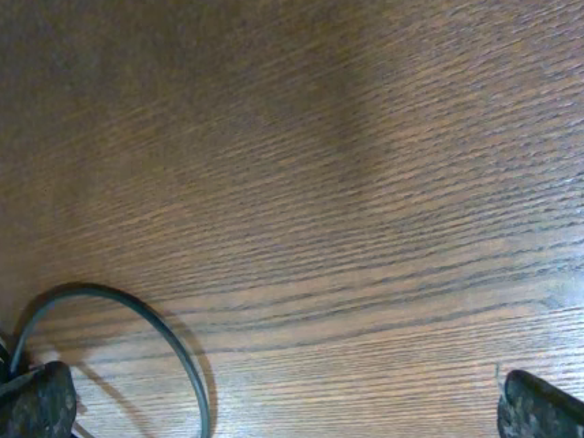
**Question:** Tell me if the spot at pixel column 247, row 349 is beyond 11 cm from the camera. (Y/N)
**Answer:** Y

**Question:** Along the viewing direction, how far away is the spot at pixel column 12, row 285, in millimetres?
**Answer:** approx. 223 mm

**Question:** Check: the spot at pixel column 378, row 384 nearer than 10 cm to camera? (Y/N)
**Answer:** N

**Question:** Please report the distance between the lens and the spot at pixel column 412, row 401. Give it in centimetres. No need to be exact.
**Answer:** approx. 17 cm

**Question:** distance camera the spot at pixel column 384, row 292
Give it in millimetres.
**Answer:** approx. 161 mm

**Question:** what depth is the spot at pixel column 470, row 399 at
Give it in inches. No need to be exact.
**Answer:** approx. 6 in

